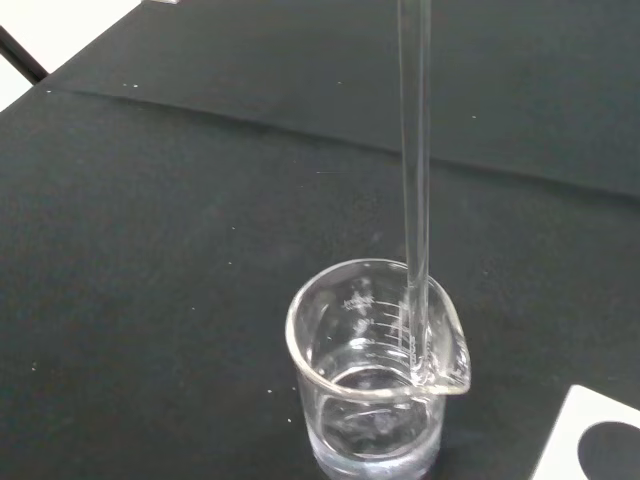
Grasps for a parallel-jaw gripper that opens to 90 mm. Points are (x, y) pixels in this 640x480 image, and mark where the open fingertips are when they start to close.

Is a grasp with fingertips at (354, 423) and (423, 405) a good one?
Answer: No

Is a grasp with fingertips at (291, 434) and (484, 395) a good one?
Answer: Yes

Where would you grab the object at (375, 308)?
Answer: [[270, 360], [482, 360]]

